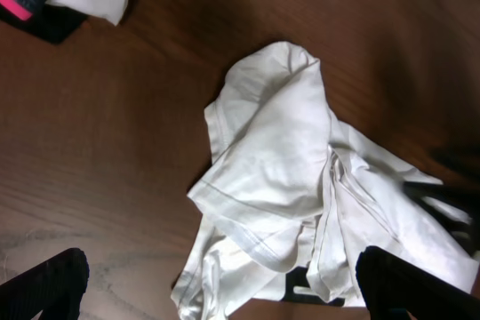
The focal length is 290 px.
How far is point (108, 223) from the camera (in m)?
0.270
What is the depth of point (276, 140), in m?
0.308
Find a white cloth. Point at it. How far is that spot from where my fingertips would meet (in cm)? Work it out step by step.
Where the fingertips would meet: pixel (221, 263), depth ≈ 9.5 cm
White cloth: pixel (299, 198), depth ≈ 31.3 cm
Forward = object depth - fingertip depth = 31.3 - 9.5 = 21.8 cm
Right of the fingertips ≈ 8.2 cm
Down from the fingertips ≈ 0.7 cm
Distance = √(forward² + right² + down²) = √(21.8² + 8.2² + 0.7²) = 23.3 cm
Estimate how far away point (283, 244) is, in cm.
30.4
